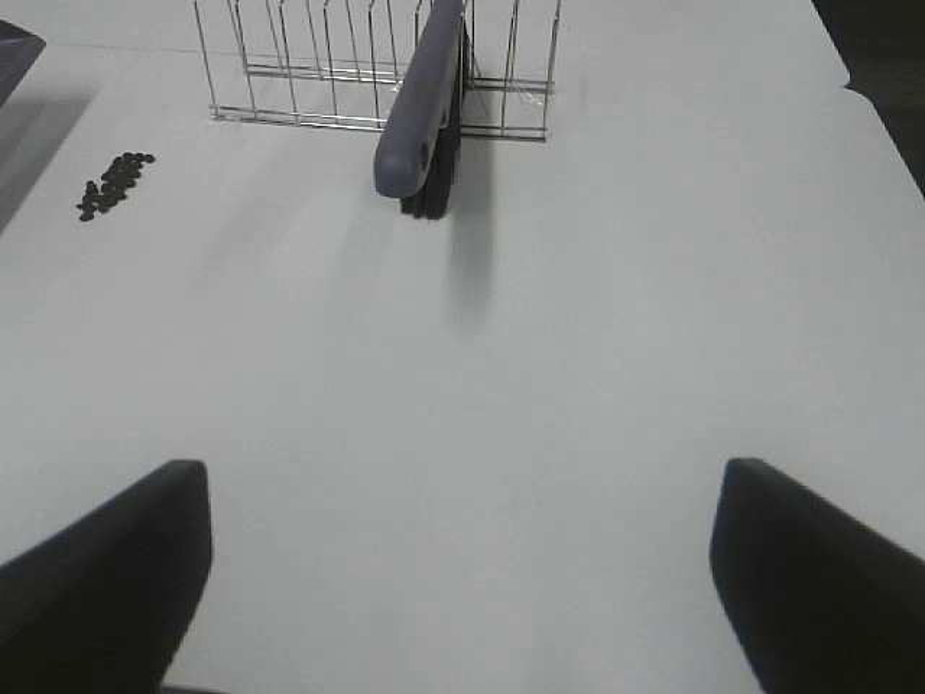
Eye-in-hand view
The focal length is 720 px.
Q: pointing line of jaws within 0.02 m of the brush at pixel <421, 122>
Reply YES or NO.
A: NO
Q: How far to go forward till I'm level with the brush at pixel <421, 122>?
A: ~0.335 m
